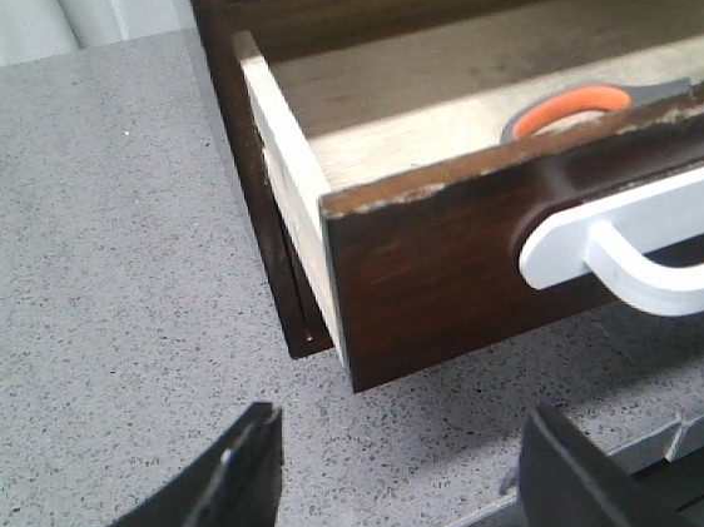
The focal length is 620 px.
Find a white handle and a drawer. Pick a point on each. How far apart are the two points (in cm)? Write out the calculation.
White handle: pixel (599, 237), depth ≈ 18.8 cm
Drawer: pixel (385, 99), depth ≈ 32.7 cm
Offset in the image plane ≈ 10.6 cm
Depth offset = 32.7 − 18.8 = 13.9 cm
Total distance = √(offset in the image plane² + depth offset²) = √(10.6² + 13.9²) = 17.5 cm
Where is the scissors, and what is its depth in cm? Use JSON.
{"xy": [591, 97], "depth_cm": 30.9}
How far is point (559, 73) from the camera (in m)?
0.34
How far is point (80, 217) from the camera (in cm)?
45.7
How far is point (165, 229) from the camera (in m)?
0.44
